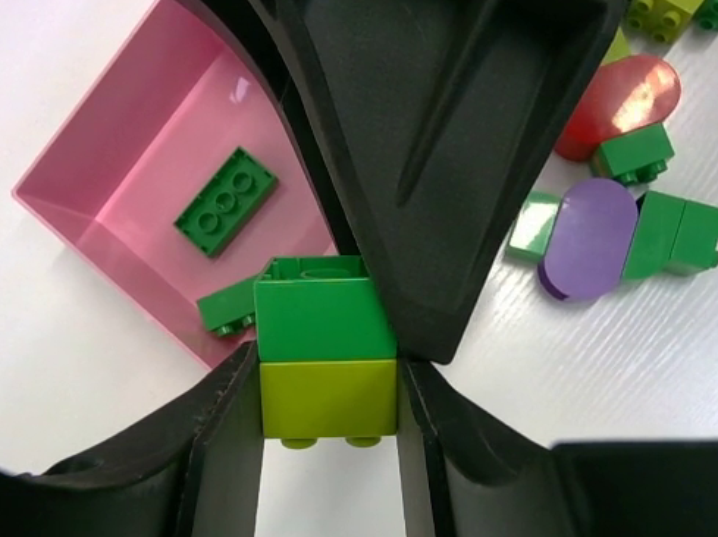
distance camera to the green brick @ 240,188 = 0.350 m
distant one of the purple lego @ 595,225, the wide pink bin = the wide pink bin
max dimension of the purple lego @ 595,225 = 0.064 m
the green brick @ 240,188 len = 0.063 m
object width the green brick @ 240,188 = 0.035 m
